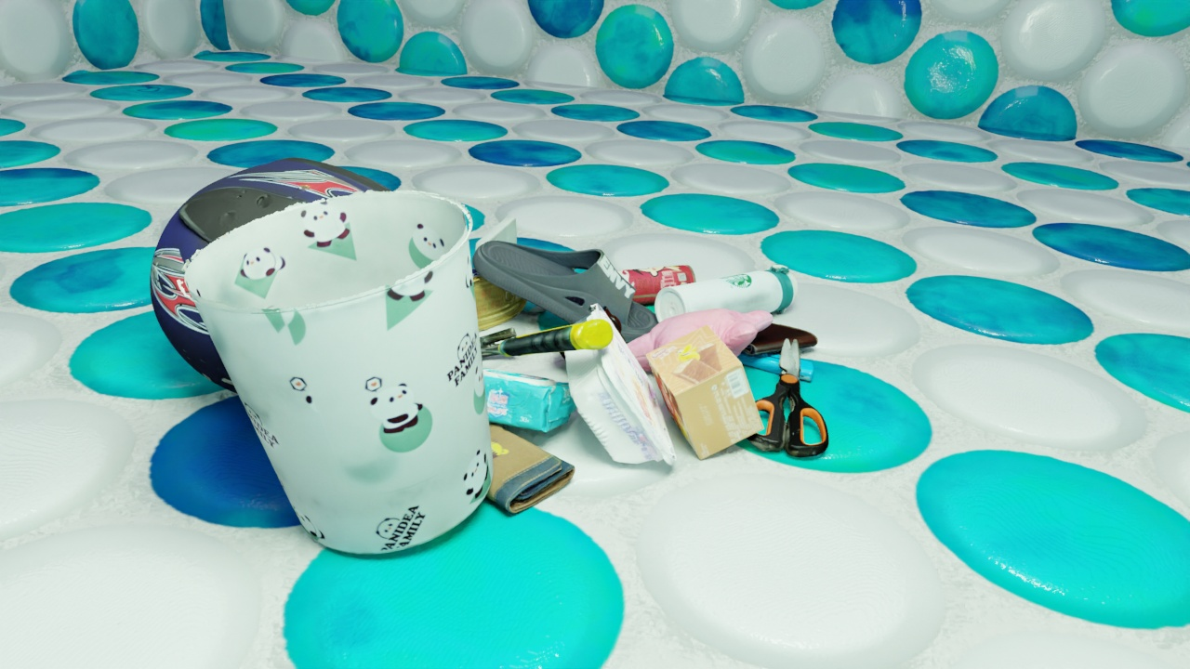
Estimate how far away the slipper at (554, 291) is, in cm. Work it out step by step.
Edges: (473, 259), (655, 316)
Physical size across the line of sight ≈ 25.3 cm
Size in the image = √((655 - 473)² + (316 - 259)²) = 191 px
Focal length ≈ 850 px
Depth = focal length × physical size / size in the image = 850 × 25.3 / 191 = 112.6 cm
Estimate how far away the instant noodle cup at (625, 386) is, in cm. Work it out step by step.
Edges: (585, 320), (675, 455)
Physical size across the line of sight ≈ 17.1 cm
Size in the image = √((675 - 585)² + (455 - 320)²) = 162 px
Depth = focal length × physical size / size in the image = 850 × 17.1 / 162 = 89.7 cm
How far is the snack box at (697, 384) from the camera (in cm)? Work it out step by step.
Edges: (681, 337), (733, 445)
Physical size across the line of sight ≈ 12.7 cm
Size in the image = √((733 - 681)² + (445 - 337)²) = 120 px
Depth = focal length × physical size / size in the image = 850 × 12.7 / 120 = 90.0 cm
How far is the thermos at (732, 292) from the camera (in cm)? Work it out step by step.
Edges: (656, 296), (793, 288)
Physical size across the line of sight ≈ 19.3 cm
Size in the image = √((793 - 656)² + (296 - 288)²) = 137 px
Depth = focal length × physical size / size in the image = 850 × 19.3 / 137 = 119.7 cm
